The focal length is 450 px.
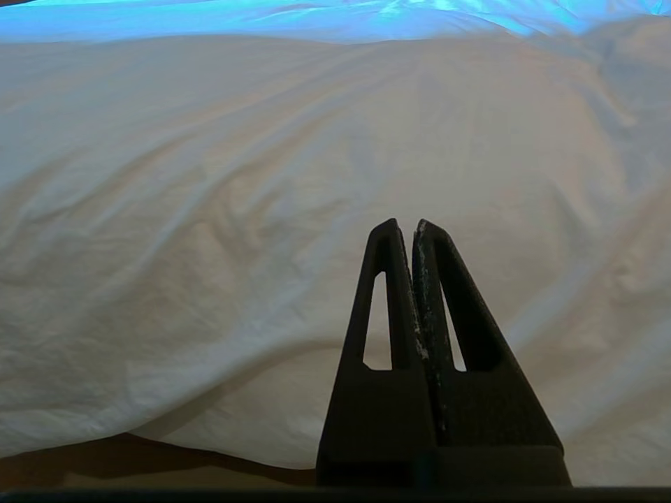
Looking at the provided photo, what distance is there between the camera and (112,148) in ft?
1.361

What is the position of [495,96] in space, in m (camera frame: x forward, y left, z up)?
(0.410, -0.149, 0.146)

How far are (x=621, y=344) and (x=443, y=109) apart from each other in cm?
24.8

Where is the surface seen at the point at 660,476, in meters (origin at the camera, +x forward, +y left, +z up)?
(0.325, -0.251, -0.174)

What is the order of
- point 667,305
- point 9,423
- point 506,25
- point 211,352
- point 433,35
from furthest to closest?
point 506,25 → point 433,35 → point 9,423 → point 211,352 → point 667,305

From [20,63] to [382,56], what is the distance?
1.305ft

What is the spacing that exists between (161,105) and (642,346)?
0.478 m

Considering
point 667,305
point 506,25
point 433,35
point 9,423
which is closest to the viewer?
point 667,305

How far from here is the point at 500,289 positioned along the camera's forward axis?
1.105ft

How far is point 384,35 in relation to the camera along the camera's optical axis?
61.3 cm

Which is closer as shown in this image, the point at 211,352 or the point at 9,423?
the point at 211,352

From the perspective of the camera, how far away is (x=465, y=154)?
36.5 cm

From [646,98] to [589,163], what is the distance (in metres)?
0.127

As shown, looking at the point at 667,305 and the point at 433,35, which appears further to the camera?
the point at 433,35

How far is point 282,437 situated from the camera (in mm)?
394

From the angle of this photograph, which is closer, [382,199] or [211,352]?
[382,199]

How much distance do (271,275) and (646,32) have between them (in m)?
0.566

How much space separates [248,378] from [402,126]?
257mm

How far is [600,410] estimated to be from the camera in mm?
333

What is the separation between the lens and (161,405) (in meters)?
0.417

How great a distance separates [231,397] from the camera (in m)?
0.411

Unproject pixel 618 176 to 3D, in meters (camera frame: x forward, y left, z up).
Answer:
(0.338, -0.224, 0.060)

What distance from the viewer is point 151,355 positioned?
417 millimetres
